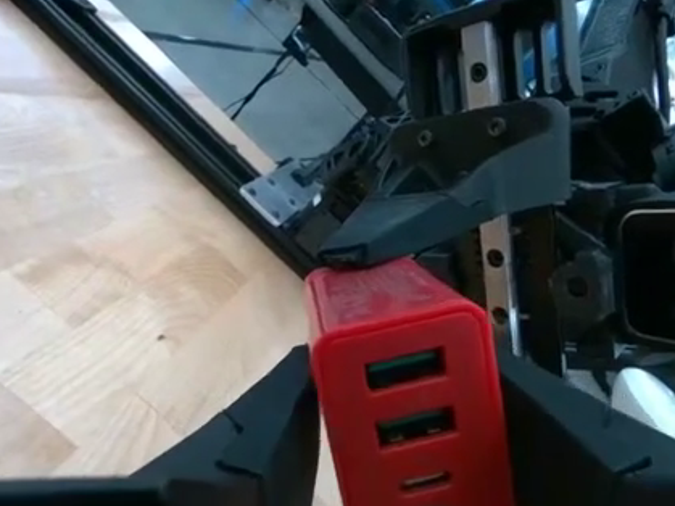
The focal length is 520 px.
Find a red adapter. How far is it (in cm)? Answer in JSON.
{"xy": [401, 337], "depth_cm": 7.7}
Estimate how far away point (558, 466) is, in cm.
7.1
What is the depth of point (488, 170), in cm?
13.9
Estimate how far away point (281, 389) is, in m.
0.084
